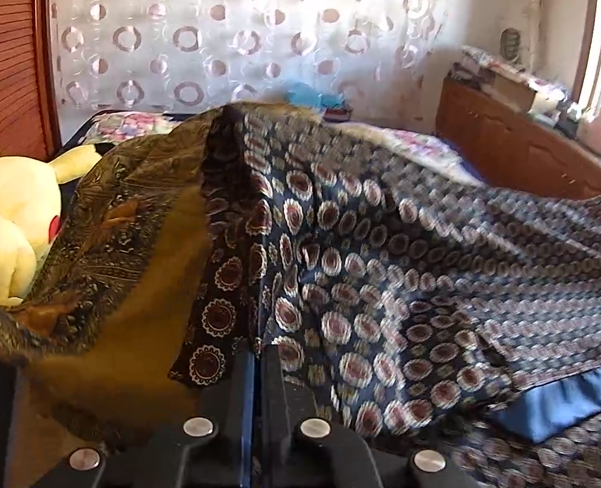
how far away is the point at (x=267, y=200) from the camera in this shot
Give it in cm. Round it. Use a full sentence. Along the camera's viewing axis, the point at (x=267, y=200) is 15 cm out.
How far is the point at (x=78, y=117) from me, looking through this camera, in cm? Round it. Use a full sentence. The z-distance from the camera to the point at (x=78, y=117) is 170 cm.
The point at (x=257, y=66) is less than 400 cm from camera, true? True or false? True
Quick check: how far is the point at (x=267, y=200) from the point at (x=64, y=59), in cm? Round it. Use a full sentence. From the point at (x=267, y=200) to the point at (x=64, y=59) it is 208 cm.
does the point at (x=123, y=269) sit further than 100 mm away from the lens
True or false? True
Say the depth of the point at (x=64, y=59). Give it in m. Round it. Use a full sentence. The point at (x=64, y=59) appears at a camera distance of 1.49 m.
